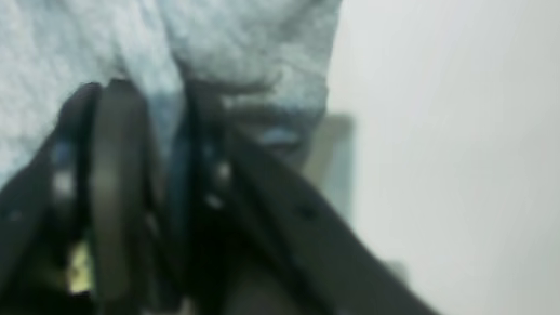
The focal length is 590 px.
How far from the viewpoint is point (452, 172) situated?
122 mm

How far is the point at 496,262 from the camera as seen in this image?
12.7 centimetres

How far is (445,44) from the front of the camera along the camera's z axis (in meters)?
0.117

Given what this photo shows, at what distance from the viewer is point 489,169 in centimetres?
12.3

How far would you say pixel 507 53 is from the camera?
0.393ft

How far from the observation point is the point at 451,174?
0.122 meters

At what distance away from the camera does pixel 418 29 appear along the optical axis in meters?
0.116

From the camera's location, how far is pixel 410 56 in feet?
0.384

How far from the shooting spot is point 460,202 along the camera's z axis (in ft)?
0.406
